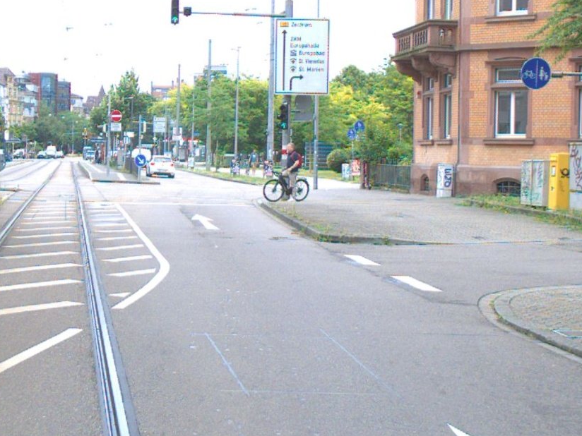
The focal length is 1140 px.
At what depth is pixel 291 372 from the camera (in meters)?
8.15

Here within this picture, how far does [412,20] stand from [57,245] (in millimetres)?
27343

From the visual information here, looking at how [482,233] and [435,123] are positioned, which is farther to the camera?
[435,123]

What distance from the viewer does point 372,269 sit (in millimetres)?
15706

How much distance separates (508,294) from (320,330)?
152 inches

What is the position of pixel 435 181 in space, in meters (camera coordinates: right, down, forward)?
(4.94, -1.23, 40.29)

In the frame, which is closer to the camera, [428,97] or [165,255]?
[165,255]

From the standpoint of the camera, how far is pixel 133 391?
7.36 metres

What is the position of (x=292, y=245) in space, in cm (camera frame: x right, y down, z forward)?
(2, 43, 1910)

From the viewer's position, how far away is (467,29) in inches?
1475

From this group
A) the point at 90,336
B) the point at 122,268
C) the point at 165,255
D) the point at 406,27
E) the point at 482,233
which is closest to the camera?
the point at 90,336

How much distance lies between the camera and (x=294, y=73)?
37679mm

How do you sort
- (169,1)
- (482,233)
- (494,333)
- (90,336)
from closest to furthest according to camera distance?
1. (90,336)
2. (494,333)
3. (482,233)
4. (169,1)

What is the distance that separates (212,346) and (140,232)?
1189 centimetres

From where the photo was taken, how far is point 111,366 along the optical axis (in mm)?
8365

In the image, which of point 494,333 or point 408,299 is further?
point 408,299

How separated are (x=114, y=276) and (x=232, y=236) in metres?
6.62

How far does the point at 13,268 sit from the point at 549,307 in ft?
21.4

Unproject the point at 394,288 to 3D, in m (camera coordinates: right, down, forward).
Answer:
(1.18, 0.77, 13.47)

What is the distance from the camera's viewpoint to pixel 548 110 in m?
36.1

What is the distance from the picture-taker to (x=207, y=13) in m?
37.5

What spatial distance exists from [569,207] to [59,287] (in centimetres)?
1574

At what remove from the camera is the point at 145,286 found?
1277 cm
